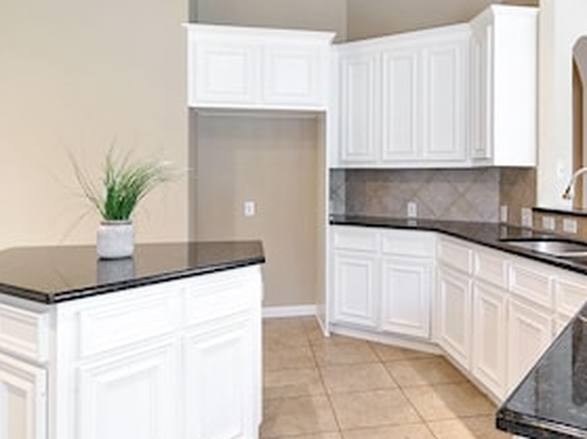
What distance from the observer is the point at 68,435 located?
6.17 ft

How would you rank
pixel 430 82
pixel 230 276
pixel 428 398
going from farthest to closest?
pixel 430 82 → pixel 428 398 → pixel 230 276

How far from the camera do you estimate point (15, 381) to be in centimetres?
196

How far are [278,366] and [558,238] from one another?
1.98 m

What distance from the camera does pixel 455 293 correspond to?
3374 millimetres

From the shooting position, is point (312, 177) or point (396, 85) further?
point (312, 177)

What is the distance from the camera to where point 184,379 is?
2.18 meters

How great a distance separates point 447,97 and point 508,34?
2.04 ft

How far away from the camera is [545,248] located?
262 cm

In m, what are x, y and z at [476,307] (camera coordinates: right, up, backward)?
(1.11, -0.51, -3.08)

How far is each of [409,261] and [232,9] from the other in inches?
104

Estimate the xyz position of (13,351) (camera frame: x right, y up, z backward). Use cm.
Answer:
(-89, -42, -196)

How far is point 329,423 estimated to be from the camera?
2867mm

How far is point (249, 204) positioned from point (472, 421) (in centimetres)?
258

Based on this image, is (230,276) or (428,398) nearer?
(230,276)

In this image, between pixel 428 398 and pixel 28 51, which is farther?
pixel 28 51

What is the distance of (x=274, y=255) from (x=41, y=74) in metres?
2.25

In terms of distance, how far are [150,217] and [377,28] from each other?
2425 millimetres

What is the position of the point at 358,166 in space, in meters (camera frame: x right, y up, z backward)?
(0.56, 0.44, -4.23)

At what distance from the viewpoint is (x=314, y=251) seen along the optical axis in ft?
15.7

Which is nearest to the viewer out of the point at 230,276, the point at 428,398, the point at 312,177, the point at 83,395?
the point at 83,395

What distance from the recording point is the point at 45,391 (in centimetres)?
187

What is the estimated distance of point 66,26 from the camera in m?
3.75
